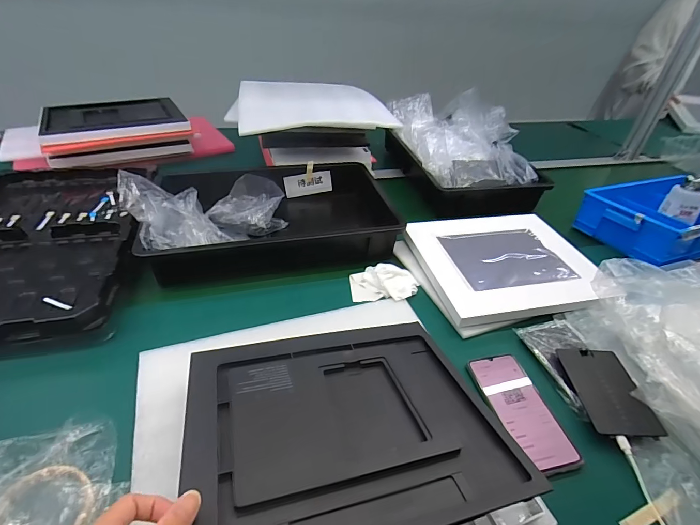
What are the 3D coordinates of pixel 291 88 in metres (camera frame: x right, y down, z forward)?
(-0.131, -0.390, 0.813)

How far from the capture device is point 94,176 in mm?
766

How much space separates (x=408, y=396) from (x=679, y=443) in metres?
0.314

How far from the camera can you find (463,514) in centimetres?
29.5

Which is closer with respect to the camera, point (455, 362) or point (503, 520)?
point (503, 520)

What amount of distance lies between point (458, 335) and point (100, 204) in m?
0.695

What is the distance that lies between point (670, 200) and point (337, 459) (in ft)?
2.622

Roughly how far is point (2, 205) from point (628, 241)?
1.173 m

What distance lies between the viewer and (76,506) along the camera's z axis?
12.81 inches

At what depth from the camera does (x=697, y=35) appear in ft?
2.848

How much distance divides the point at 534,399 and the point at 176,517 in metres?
0.396

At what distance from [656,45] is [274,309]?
5.750 ft

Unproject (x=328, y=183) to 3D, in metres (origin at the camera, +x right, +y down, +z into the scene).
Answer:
(-0.048, -0.178, 0.813)

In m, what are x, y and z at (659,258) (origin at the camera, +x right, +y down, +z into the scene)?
(0.555, -0.008, 0.644)

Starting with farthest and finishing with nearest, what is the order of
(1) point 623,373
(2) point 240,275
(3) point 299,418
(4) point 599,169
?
1. (4) point 599,169
2. (2) point 240,275
3. (1) point 623,373
4. (3) point 299,418

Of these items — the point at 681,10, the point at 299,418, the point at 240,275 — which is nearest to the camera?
the point at 299,418

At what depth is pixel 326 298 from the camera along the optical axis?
1.918 feet

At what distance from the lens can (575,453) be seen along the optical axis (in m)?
0.394

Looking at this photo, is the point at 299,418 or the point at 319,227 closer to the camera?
the point at 299,418

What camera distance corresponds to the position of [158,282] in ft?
1.934

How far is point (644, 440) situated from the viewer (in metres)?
0.409

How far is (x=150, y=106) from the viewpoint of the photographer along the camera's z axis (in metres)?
0.907

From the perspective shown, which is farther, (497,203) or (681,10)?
(681,10)
